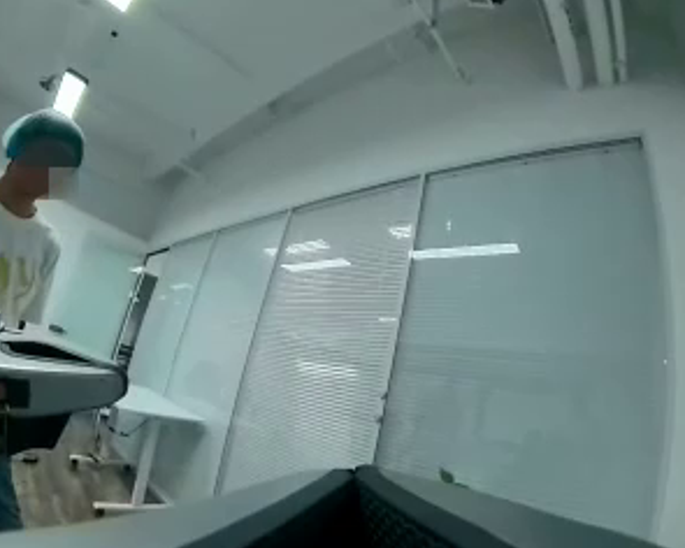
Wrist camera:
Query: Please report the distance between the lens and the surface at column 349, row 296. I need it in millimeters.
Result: Depth: 2063 mm.
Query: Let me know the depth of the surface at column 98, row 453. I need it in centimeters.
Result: Its depth is about 278.5 cm.
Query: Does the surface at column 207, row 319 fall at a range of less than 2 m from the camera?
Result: nope
